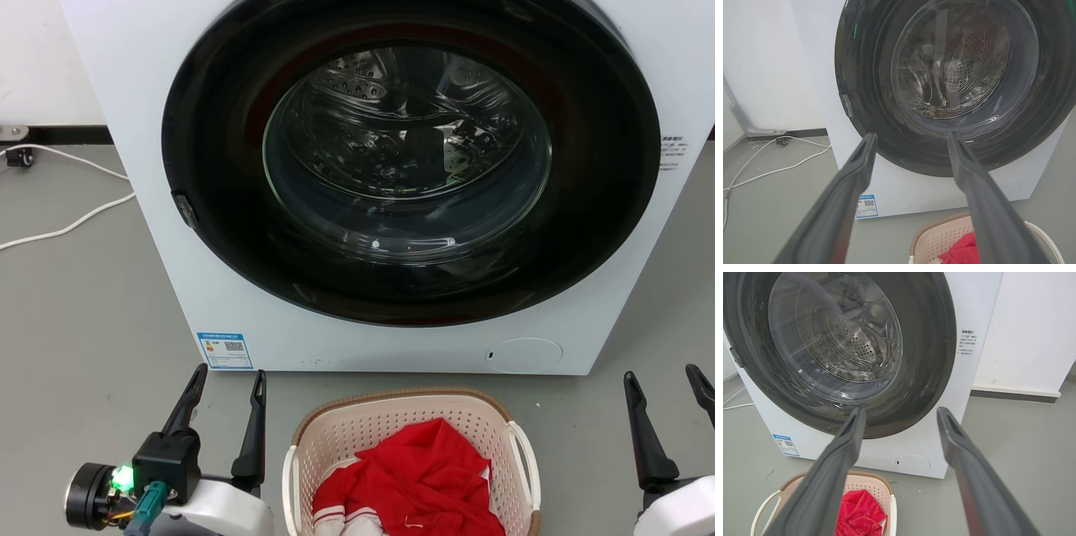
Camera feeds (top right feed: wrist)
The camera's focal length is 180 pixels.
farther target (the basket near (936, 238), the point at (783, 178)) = The point at (783, 178)
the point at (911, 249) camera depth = 40.2cm
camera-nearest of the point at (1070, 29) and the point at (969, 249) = The point at (1070, 29)
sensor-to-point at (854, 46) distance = 30.9cm
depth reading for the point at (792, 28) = 79.5cm
